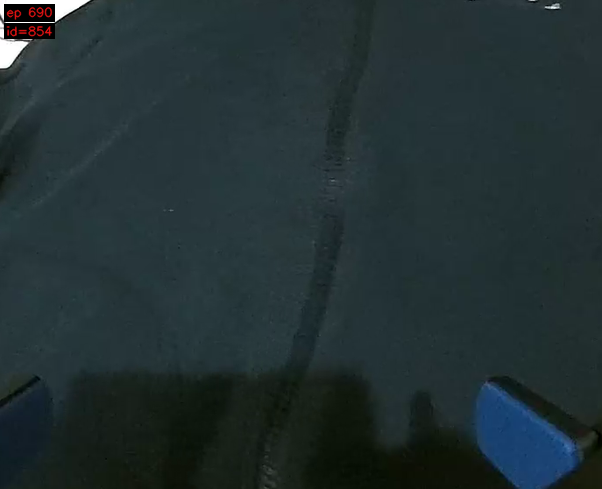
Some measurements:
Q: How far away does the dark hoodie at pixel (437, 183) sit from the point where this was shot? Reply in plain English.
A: The depth of the dark hoodie at pixel (437, 183) is 9.4 inches.
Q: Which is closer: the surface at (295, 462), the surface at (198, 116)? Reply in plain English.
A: Of the surface at (295, 462) and the surface at (198, 116), the camera is closer to the surface at (295, 462).
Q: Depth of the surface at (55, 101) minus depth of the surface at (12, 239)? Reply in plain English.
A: The surface at (55, 101) is farther from the camera than the surface at (12, 239) by 1.9 inches.
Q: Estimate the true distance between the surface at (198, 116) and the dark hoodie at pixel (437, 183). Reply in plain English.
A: The estimated distance from the dark hoodie at pixel (437, 183) to the surface at (198, 116) is 4.6 inches.
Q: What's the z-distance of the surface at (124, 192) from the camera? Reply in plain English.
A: The surface at (124, 192) appears at a camera distance of 10.9 inches.
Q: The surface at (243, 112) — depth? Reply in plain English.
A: The distance from the camera to the surface at (243, 112) is 11.3 inches.
